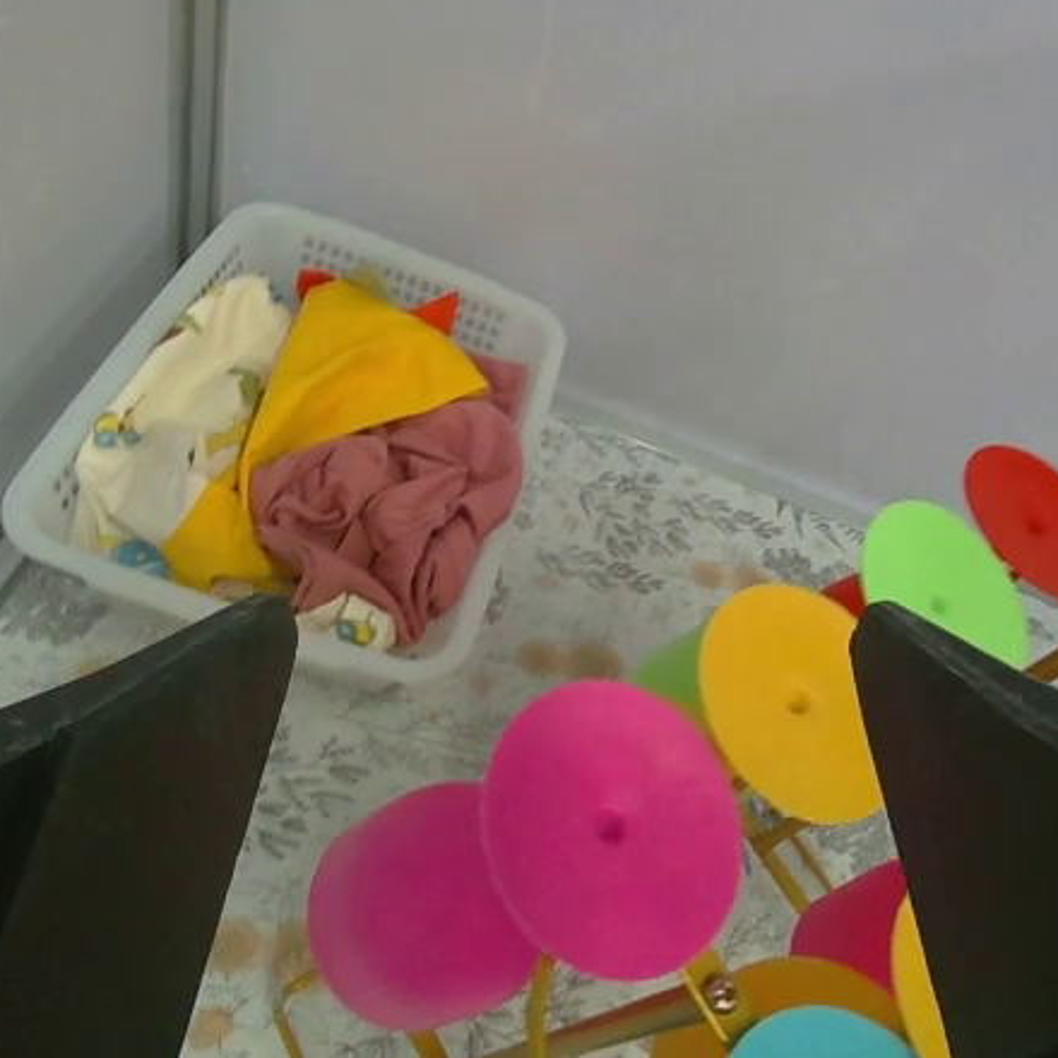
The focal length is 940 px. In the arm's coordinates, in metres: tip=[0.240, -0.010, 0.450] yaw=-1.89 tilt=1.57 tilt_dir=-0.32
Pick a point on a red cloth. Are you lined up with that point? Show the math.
Red cloth: at (383, 513)
Spot straight below the gripper: (349, 958)
Gap right in the image ≈ -0.004 m
Gap up in the image ≈ 0.274 m
Image right, in the arm's axes = (cos(yaw), sin(yaw)) = (cos(-1.89), sin(-1.89)) = (-0.314, -0.949)
Image up, in the arm's axes = (-sin(yaw), cos(yaw)) = (0.949, -0.314)
Move = gap right · image right + gap up · image up = -0.004 · (-0.314, -0.949) + 0.274 · (0.949, -0.314) = (0.261, -0.082) m
Target = tip + move = (0.240, -0.010) + (0.261, -0.082) = (0.501, -0.092) m
Distance to move = √(0.261² + (-0.082)²) = 0.274 m
Lined up (within 0.02 m)? 0.274 ≥ 0.02, so no
